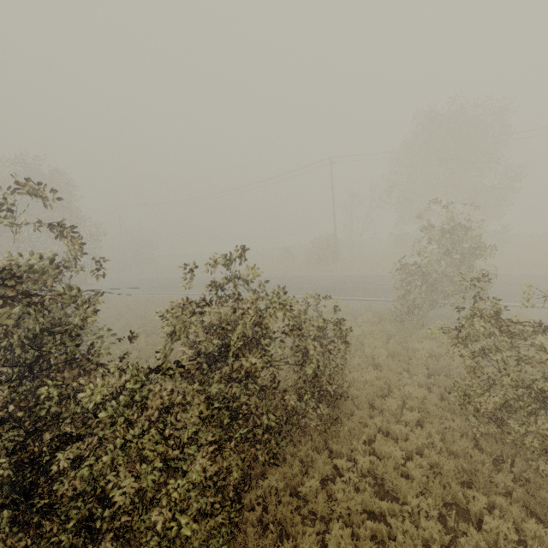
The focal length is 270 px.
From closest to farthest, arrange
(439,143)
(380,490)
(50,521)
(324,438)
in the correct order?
1. (50,521)
2. (380,490)
3. (324,438)
4. (439,143)

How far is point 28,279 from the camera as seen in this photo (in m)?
5.63

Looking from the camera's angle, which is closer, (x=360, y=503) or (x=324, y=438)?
(x=360, y=503)

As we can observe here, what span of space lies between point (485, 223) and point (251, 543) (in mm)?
27387

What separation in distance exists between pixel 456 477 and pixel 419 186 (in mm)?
28854

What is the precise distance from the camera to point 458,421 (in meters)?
7.71

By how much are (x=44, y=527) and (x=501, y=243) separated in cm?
3448

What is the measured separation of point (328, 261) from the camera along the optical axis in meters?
32.6

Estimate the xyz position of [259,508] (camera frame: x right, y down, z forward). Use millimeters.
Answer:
(-336, 5255, 6148)

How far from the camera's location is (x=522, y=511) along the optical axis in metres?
5.59

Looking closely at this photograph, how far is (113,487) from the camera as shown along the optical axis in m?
4.71

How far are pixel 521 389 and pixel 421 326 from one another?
296 inches

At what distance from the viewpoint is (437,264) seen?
1270 centimetres

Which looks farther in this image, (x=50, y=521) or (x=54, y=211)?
(x=54, y=211)

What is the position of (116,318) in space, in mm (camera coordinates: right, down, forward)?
(-12221, 3430, 21312)

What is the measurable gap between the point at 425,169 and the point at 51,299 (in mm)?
32648

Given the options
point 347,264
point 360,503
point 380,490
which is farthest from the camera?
point 347,264

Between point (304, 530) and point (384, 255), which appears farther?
point (384, 255)

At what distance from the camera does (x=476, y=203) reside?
991 inches

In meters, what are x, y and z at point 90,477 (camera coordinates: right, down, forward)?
(-2.89, 3.19, 4.30)

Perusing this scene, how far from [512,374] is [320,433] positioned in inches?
195

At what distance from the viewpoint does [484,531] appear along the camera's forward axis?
533 cm
